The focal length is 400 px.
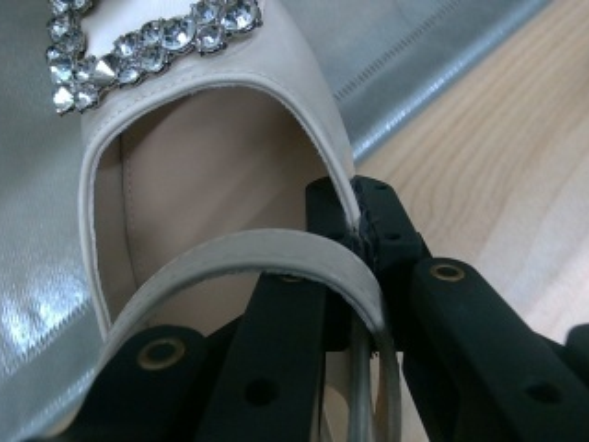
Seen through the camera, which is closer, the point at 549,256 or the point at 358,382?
the point at 358,382

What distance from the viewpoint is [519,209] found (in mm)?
155

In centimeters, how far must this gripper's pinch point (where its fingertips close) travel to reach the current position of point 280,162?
5.7

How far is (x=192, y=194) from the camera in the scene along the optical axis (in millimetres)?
161

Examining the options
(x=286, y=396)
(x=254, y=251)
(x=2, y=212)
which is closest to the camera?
(x=286, y=396)

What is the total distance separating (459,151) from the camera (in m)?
0.16

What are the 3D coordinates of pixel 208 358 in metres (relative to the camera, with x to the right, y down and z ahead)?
(-0.013, 0.021, 0.061)

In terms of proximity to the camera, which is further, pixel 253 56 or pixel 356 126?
pixel 356 126

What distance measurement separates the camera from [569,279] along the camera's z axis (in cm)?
14.9

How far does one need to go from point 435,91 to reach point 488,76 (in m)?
0.03

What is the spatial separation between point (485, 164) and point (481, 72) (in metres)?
0.04

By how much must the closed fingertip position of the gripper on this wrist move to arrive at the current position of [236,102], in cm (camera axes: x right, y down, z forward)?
(-3.4, -4.1, 4.9)

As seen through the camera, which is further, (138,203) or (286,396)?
(138,203)

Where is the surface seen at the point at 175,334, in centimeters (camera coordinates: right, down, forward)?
(-1.9, 1.8, 6.4)

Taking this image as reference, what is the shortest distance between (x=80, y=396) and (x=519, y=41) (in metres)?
0.23

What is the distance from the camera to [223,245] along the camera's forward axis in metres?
0.08

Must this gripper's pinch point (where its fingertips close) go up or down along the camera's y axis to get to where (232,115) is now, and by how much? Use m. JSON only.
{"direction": "up", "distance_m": 0.037}

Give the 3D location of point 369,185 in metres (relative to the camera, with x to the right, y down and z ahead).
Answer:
(0.021, -0.010, 0.114)

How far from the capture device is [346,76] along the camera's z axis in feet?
0.55

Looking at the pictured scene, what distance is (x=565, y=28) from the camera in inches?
6.44

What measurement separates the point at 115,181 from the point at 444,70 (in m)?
0.14

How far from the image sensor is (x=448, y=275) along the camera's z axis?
0.08 m

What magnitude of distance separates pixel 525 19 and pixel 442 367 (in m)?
0.17

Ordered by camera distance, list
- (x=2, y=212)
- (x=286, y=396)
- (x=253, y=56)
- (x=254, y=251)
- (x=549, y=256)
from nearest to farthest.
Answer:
(x=286, y=396)
(x=254, y=251)
(x=253, y=56)
(x=549, y=256)
(x=2, y=212)

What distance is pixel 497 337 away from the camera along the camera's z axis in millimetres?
58

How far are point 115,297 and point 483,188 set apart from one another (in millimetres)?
145

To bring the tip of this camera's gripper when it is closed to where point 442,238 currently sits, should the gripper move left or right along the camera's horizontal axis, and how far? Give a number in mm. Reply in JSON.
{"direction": "right", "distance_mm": 48}
